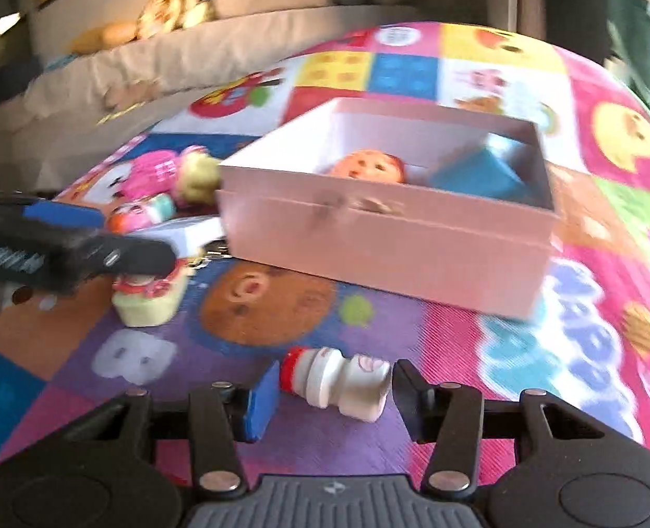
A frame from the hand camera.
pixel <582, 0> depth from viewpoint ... 713mm.
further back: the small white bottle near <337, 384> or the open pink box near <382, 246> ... The open pink box.
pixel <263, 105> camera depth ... 501mm.
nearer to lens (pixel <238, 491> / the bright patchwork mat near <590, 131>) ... Pixel <238, 491>.
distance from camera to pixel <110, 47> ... 1448mm.
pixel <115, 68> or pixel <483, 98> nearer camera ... Pixel <483, 98>.
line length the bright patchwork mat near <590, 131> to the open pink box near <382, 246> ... 434mm.
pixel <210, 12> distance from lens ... 1260mm.
